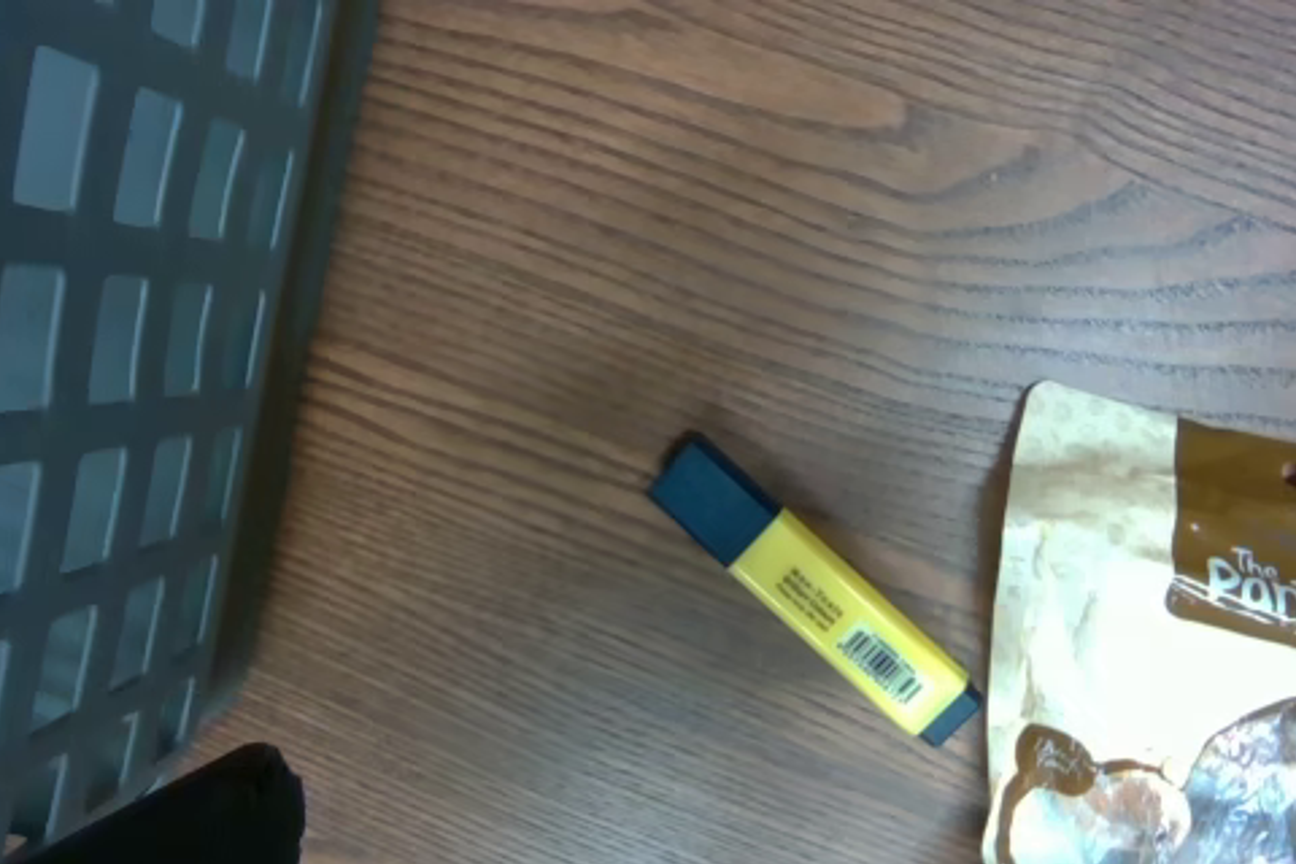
Q1. How far is the grey grid-walled basket from me, looking through this camera in millimetres? Number only.
A1. 161

Q2. How far is the yellow highlighter from me, looking through this camera in millimetres? Number only.
A2. 251

Q3. How far is the crinkled paper-and-foil snack bag from me, looking through this camera in millimetres? Number only.
A3. 224

Q4. how wide is the yellow highlighter, more than 40 mm?
A4. No

